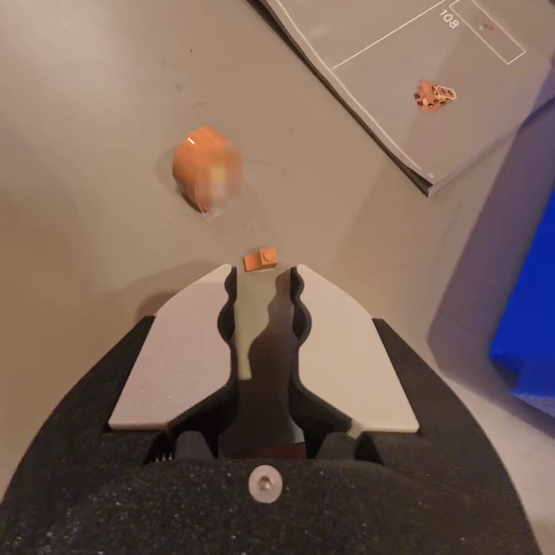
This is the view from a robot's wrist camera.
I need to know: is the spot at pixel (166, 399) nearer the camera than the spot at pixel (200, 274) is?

yes

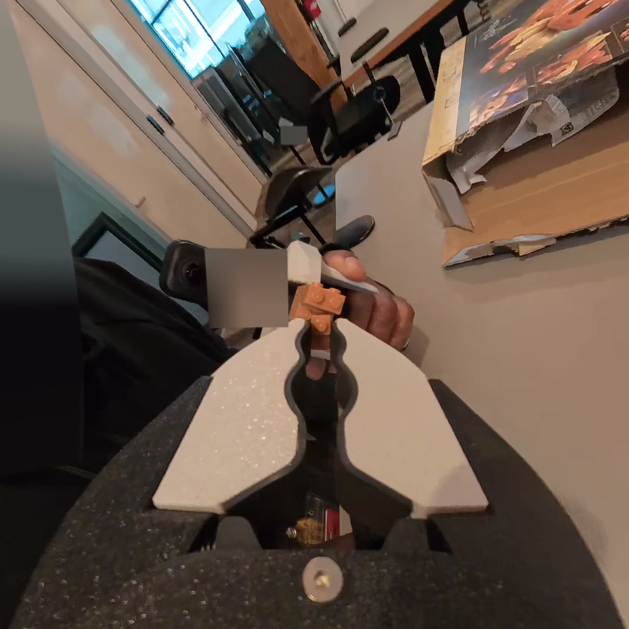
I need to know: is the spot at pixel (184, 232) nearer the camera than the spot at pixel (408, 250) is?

no

